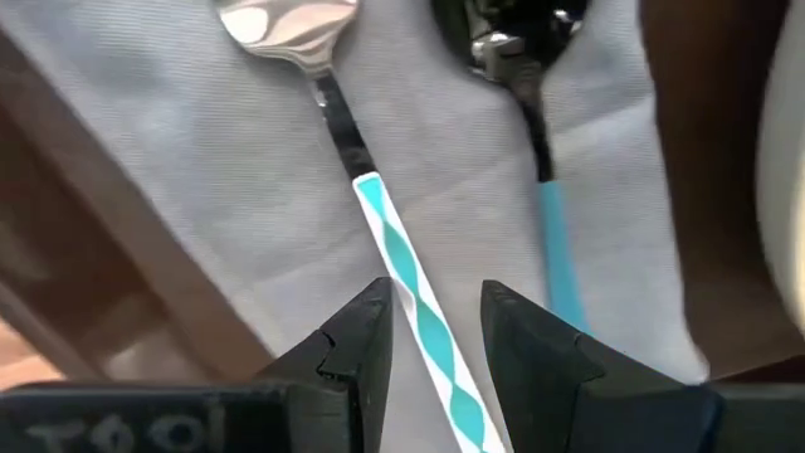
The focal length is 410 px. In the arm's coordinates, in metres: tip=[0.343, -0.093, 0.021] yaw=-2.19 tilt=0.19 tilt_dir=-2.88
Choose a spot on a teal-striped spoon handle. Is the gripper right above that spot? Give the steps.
Teal-striped spoon handle: pixel (421, 313)
Spot straight below the gripper: (437, 286)
Offset right in the picture ≈ -0.004 m
Offset up in the picture ≈ -0.009 m
Picture right, in the arm's axes = (cos(yaw), sin(yaw)) = (cos(-2.19), sin(-2.19)) = (-0.580, -0.814)
Picture up, in the arm's axes = (-sin(yaw), cos(yaw)) = (0.814, -0.580)
Move = offset right · picture right + offset up · picture up = -0.004 · (-0.580, -0.814) + (-0.009) · (0.814, -0.580) = (-0.005, 0.008) m
New position = tip + move = (0.343, -0.093) + (-0.005, 0.008) = (0.338, -0.085) m
Distance to move = √((-0.005)² + 0.008²) = 0.009 m
Lined up (within 0.02 m)? 0.009 < 0.02, so yes
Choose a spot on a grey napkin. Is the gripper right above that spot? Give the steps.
Grey napkin: pixel (189, 150)
Spot straight below the gripper: (437, 286)
Offset right in the picture ≈ -0.058 m
Offset up in the picture ≈ 0.041 m
Picture right, in the arm's axes = (cos(yaw), sin(yaw)) = (cos(-2.19), sin(-2.19)) = (-0.580, -0.814)
Picture up, in the arm's axes = (-sin(yaw), cos(yaw)) = (0.814, -0.580)
Move = offset right · picture right + offset up · picture up = -0.058 · (-0.580, -0.814) + 0.041 · (0.814, -0.580) = (0.067, 0.023) m
New position = tip + move = (0.343, -0.093) + (0.067, 0.023) = (0.410, -0.070) m
Distance to move = √(0.067² + 0.023²) = 0.071 m
Lined up (within 0.02 m)? 0.071 ≥ 0.02, so no
